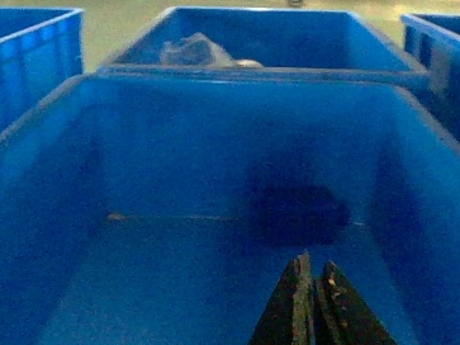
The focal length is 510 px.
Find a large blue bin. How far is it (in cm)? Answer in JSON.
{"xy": [321, 33], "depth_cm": 93.9}
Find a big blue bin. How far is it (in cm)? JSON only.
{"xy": [61, 302], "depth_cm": 43.1}
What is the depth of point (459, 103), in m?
0.71
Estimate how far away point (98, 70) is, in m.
0.53
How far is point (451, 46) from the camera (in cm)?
70.8
